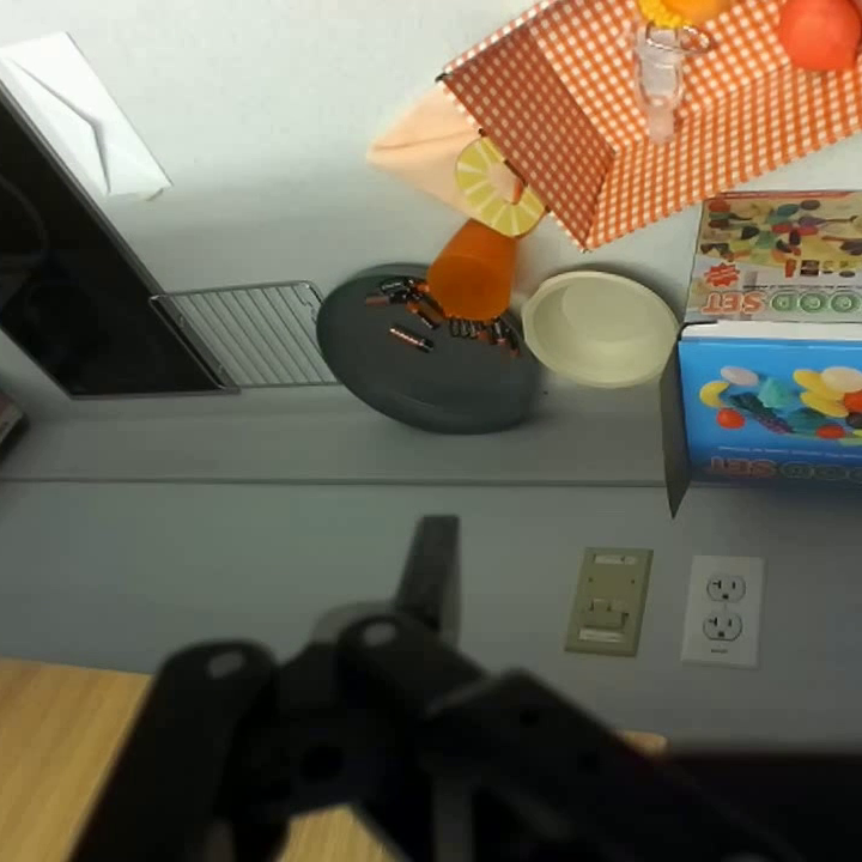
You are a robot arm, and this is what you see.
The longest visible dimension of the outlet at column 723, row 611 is 11 cm.
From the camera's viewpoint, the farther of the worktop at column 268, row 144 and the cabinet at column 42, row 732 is the worktop.
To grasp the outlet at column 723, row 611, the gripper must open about 7 cm.
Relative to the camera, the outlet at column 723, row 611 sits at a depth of 82 cm.
